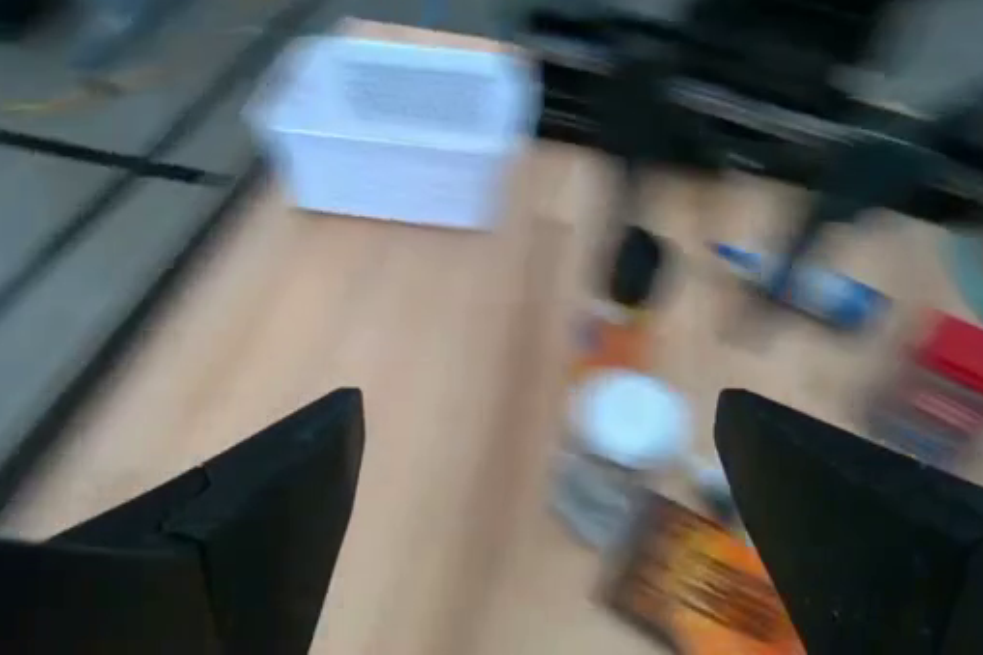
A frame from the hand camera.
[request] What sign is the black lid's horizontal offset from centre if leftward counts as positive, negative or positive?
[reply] negative
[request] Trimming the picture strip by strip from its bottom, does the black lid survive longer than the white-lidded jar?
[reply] yes
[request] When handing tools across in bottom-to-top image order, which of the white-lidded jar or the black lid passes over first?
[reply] the white-lidded jar
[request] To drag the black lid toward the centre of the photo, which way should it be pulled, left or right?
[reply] left
